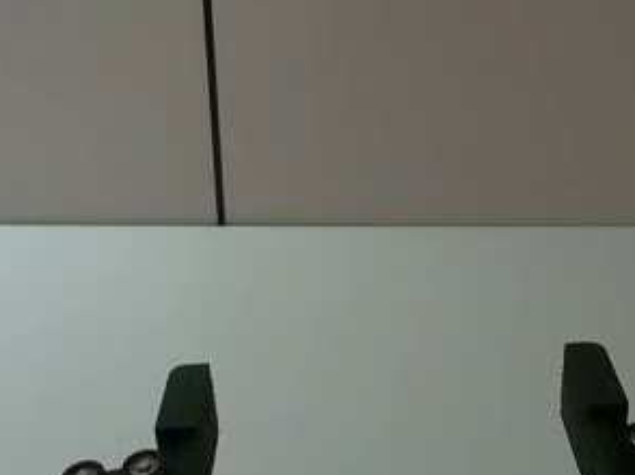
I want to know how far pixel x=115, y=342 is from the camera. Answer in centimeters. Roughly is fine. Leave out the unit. 41
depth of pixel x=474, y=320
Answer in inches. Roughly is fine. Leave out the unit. 16
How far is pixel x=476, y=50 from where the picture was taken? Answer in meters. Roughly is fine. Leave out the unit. 0.41
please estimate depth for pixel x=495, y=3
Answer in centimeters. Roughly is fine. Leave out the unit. 40
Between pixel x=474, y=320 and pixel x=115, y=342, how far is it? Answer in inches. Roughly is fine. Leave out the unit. 7
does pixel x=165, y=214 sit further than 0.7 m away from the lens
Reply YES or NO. NO
